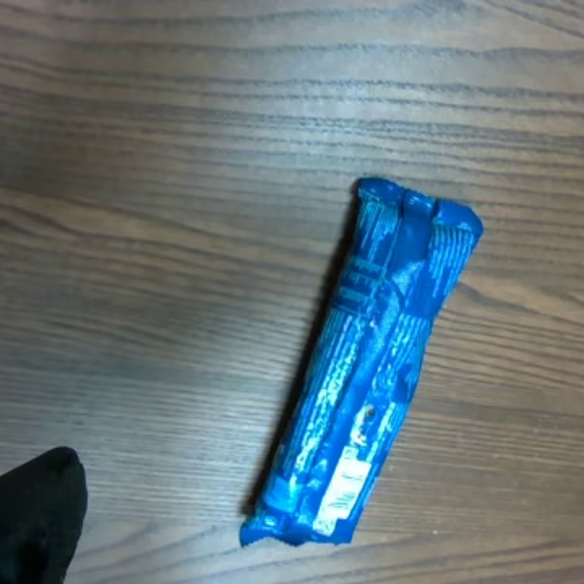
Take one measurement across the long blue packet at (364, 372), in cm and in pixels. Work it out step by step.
Real size ≈ 18.5 cm
Edges: (307, 540), (425, 195)
Size in pixels = √((425 − 307)² + (540 − 195)²) = 365 px
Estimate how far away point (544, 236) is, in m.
0.276
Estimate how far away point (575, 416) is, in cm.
31.8
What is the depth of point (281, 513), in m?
0.263
